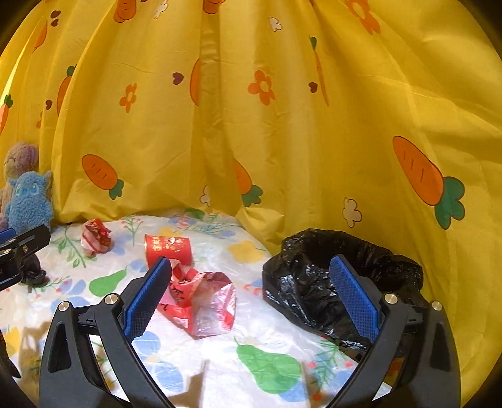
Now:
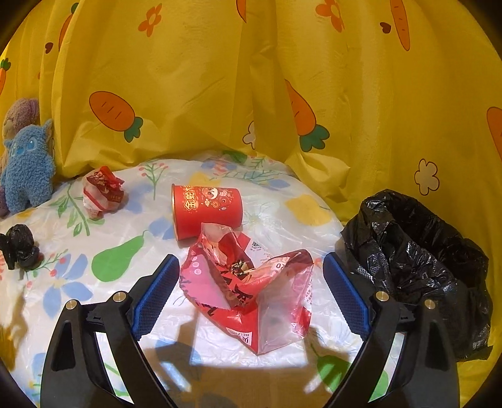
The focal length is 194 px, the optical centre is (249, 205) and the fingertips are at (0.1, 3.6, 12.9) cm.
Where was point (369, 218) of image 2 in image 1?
[283, 252]
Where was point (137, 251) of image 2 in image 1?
[122, 279]
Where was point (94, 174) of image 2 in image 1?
[90, 223]
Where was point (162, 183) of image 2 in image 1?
[139, 234]
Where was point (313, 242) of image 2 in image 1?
[246, 273]
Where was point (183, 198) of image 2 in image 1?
[152, 243]
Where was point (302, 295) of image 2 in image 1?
[225, 303]
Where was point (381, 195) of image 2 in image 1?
[302, 234]
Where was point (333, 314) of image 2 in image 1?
[253, 319]
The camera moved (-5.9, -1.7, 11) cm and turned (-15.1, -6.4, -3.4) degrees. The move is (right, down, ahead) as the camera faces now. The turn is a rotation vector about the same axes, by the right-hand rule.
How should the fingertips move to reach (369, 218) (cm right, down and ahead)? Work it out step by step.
Match in image 1: (283, 252)
Lens distortion: too large to triangulate
Depth by eye: about 20.7 cm
Right of the camera: about 14.8 cm
Down from the camera: about 1.6 cm
From the fingertips = (right, down, depth) - fingertips = (14.8, 1.6, 20.7) - (0.1, 3.6, 12.9) = (14.7, -2.0, 7.8) cm
Would closing now pinch that exact spot? no
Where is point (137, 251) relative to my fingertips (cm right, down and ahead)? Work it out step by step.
Match in image 1: (122, 279)
Lens distortion: too large to triangulate
Depth by eye: about 20.8 cm
Right of the camera: about -14.0 cm
Down from the camera: about 5.8 cm
From the fingertips = (right, down, depth) - fingertips = (-14.0, 5.8, 20.8) - (0.1, 3.6, 12.9) = (-14.1, 2.2, 7.9) cm
Would closing now pinch that exact spot? no
